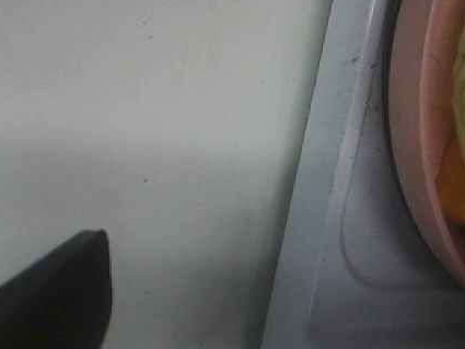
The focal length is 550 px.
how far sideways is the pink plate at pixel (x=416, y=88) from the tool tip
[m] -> right: 0.042 metres
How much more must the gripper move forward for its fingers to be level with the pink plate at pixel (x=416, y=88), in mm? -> about 70 millimetres
